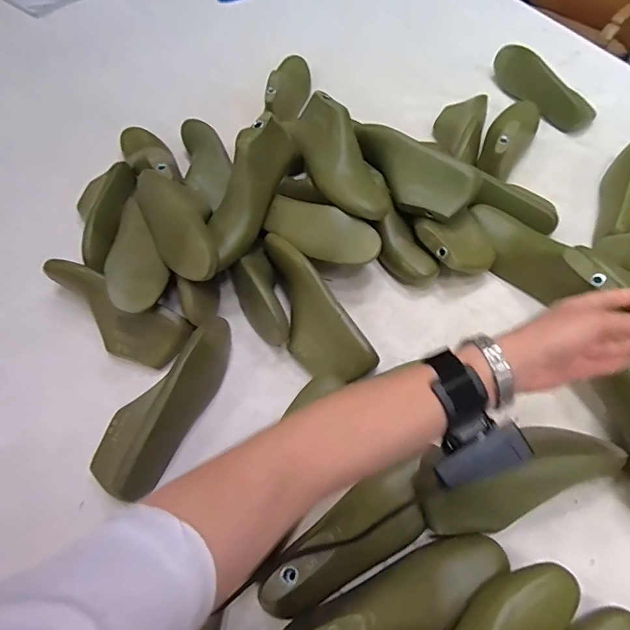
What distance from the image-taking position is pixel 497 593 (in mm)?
406

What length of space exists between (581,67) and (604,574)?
985 mm

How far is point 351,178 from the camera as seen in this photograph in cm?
63.9

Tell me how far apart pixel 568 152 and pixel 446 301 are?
432 millimetres

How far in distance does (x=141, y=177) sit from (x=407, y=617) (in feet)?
2.174

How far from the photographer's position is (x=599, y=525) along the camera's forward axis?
0.477 metres

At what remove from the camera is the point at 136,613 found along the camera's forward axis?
205mm

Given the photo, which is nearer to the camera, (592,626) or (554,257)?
(592,626)

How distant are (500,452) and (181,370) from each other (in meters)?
0.356

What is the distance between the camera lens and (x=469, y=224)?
0.650 metres

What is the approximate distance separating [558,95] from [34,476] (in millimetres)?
1041

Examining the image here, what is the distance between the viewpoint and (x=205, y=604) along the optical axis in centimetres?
23.1

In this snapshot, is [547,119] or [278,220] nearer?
[278,220]

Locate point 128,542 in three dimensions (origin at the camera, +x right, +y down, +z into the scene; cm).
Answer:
(-9.1, 11.1, 21.8)

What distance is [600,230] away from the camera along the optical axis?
684 mm

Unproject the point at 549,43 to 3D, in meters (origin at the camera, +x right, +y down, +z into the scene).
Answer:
(0.549, -0.636, 1.041)

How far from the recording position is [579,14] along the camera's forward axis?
1.793m

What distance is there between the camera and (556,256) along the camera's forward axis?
0.591m

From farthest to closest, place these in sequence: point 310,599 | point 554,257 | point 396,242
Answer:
point 396,242, point 554,257, point 310,599

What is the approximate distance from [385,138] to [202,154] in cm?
31.3

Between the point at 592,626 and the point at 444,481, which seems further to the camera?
the point at 592,626

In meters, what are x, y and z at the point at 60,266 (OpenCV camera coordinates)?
(-0.359, -0.068, 0.627)

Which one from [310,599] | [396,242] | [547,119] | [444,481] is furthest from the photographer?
[547,119]
